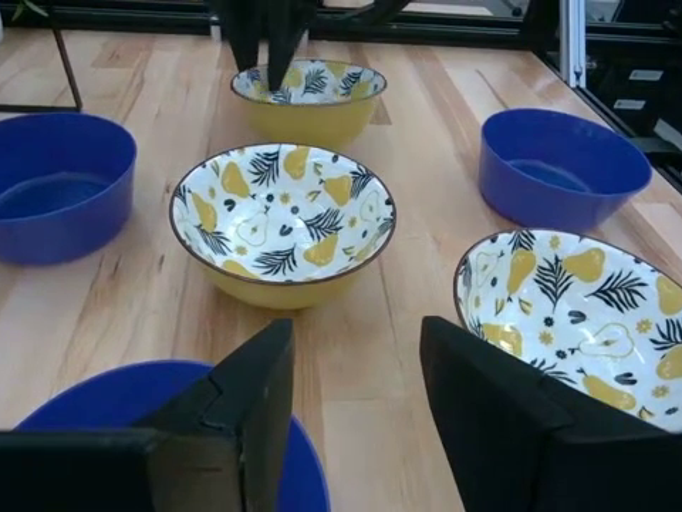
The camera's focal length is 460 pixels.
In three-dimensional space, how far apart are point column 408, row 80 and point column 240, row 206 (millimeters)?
about 325 millimeters

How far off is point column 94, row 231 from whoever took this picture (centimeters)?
about 27.5 centimeters

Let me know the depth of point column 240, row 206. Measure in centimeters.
about 29.6 centimeters

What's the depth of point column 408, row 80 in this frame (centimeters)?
about 53.4 centimeters

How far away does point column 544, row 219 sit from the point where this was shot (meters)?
about 0.336 meters

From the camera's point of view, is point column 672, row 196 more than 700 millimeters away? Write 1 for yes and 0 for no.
0

